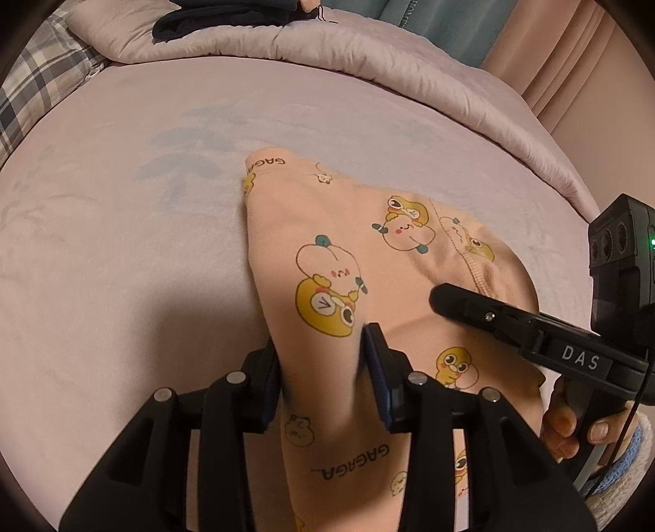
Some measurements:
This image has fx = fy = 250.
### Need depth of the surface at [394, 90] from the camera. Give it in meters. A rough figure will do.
Close to 0.35 meters.

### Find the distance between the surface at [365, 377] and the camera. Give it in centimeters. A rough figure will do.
Depth: 10 centimeters.

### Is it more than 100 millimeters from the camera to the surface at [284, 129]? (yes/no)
yes

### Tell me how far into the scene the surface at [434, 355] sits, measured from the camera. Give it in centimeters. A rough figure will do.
It's about 12 centimeters away.

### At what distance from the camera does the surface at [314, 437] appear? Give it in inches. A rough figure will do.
Estimated at 3 inches.

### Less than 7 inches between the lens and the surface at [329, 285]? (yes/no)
yes

